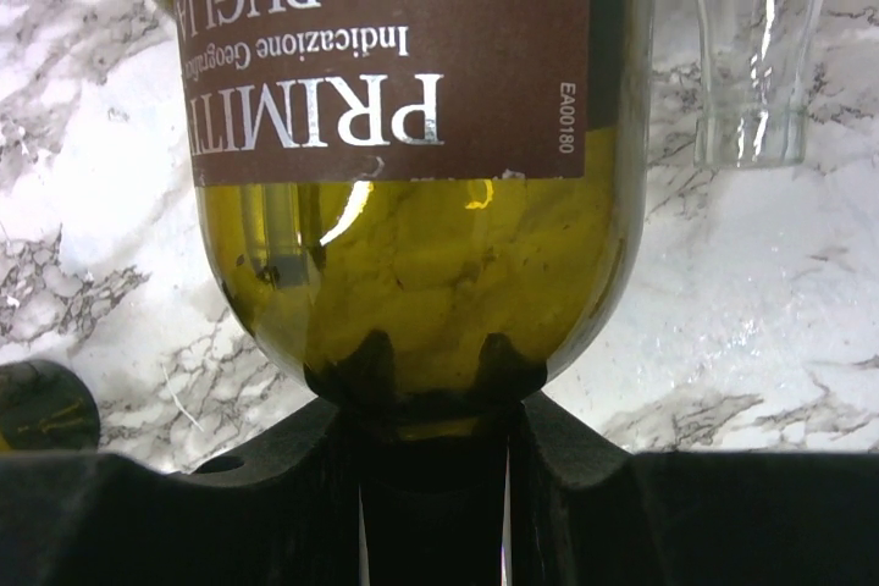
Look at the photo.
Input: Would you say the wine bottle at (18, 408) is left or right of the gripper? Tell me briefly.
Output: Should be left.
Input: remaining fingertip advance to the wine bottle at (18, 408) (centimeters)? Roughly is fine. Tell me briefly.
Output: Approx. 4 centimeters.
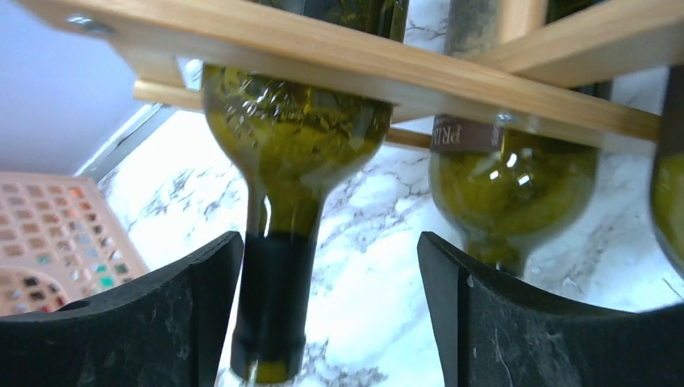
Input: Would you say the wine rack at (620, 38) is left or right of the gripper? Tell me briefly.
Output: Should be right.
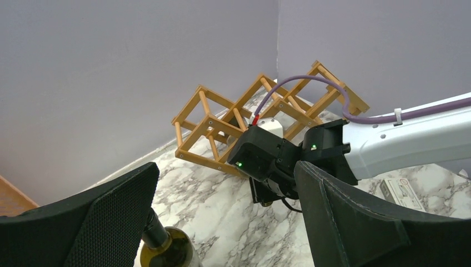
Input: Would you say the bottle is left or right of the gripper? Tell me briefly.
Output: Should be left.
